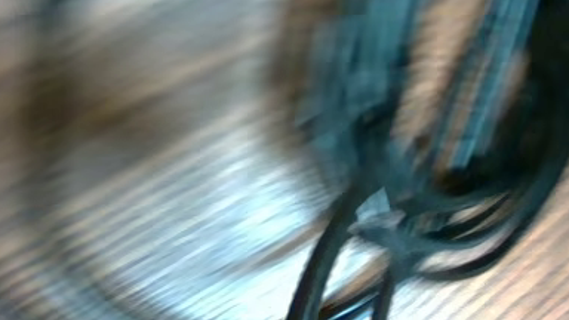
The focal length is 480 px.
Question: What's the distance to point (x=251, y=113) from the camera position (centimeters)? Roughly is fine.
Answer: 14 centimeters

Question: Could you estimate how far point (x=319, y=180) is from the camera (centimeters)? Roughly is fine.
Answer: 15 centimeters

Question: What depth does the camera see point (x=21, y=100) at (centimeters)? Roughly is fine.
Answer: 12 centimeters

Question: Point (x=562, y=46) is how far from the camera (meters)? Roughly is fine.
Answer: 0.15 meters

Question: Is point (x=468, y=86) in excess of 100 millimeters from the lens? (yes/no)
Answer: yes

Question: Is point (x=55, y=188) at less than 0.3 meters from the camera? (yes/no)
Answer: yes

